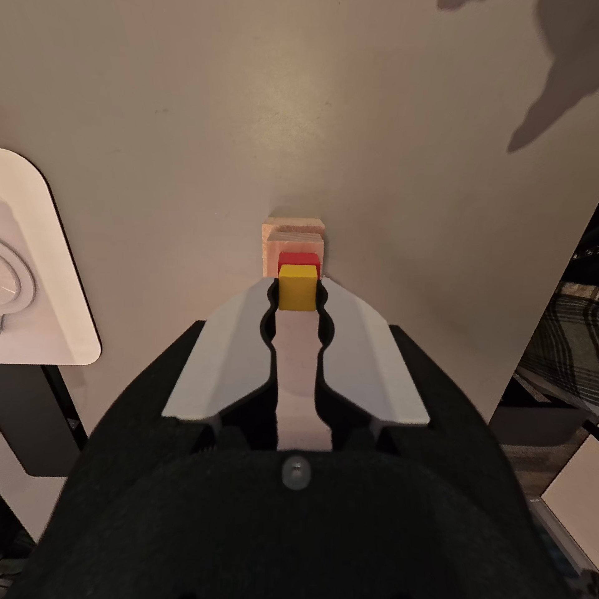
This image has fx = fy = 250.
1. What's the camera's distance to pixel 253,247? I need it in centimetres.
around 25.6 centimetres
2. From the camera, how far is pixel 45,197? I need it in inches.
around 9.0 inches
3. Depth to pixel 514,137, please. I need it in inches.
around 8.7 inches
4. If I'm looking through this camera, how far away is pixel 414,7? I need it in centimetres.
around 18.5 centimetres
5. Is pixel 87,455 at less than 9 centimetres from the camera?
yes
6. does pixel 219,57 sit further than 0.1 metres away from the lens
yes
